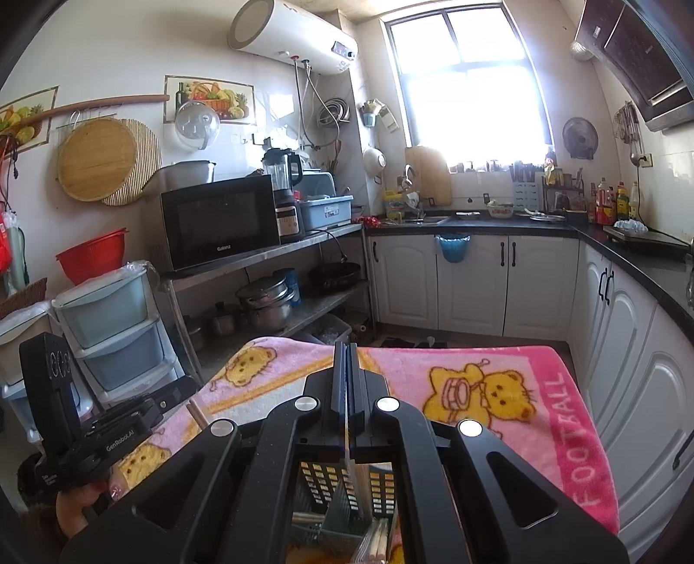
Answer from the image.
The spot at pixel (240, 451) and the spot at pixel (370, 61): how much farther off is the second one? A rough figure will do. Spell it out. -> one hundred sixty centimetres
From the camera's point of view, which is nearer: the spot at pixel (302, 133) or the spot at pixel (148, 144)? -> the spot at pixel (148, 144)
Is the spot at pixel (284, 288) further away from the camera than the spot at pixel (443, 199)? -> nope
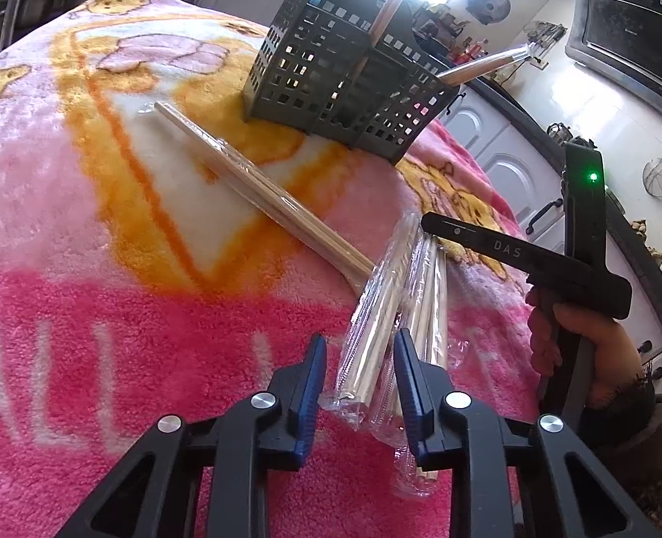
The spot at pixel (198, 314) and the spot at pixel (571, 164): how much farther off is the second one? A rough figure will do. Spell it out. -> four centimetres
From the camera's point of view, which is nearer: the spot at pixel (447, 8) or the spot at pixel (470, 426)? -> the spot at pixel (470, 426)
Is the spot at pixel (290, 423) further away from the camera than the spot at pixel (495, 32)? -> nope
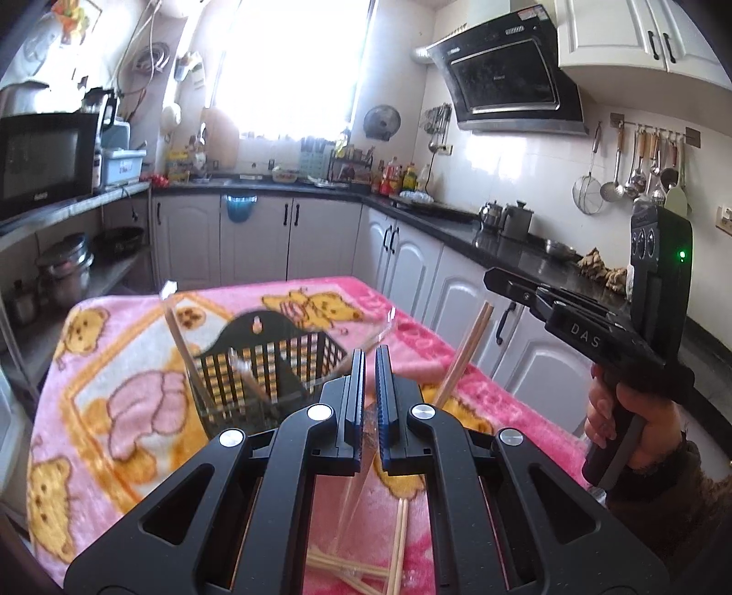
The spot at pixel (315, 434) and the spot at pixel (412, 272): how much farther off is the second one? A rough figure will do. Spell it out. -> one hundred seven centimetres
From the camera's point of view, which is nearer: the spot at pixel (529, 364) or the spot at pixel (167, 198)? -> the spot at pixel (529, 364)
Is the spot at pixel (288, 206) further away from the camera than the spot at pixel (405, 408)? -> yep
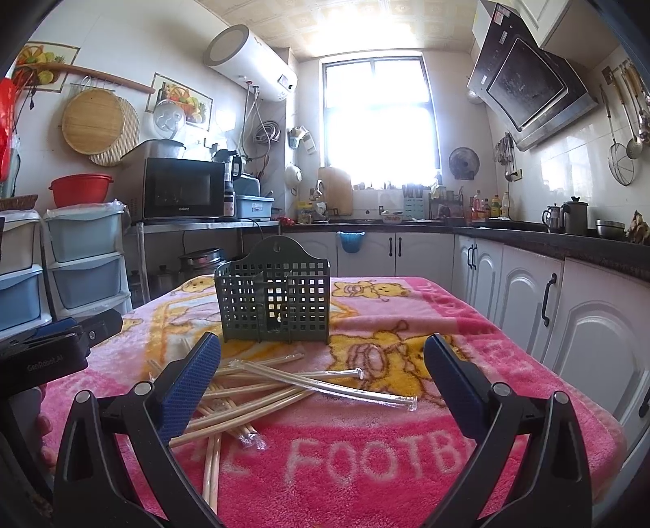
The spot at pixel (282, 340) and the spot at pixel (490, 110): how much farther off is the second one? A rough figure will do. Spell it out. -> one hundred twenty centimetres
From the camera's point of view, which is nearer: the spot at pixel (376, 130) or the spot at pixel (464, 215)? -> the spot at pixel (464, 215)
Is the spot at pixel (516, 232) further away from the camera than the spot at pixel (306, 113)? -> nope
